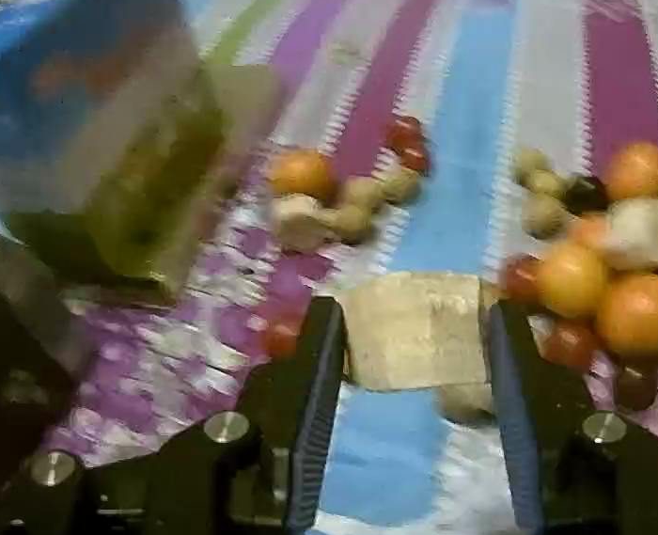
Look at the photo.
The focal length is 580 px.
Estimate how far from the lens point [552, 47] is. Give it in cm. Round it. 45 centimeters
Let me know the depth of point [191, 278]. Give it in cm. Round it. 36 centimeters
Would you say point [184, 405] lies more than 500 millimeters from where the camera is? No
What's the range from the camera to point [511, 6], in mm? 512 millimeters
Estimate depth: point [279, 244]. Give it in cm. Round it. 36 centimeters
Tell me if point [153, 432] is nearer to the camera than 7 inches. No
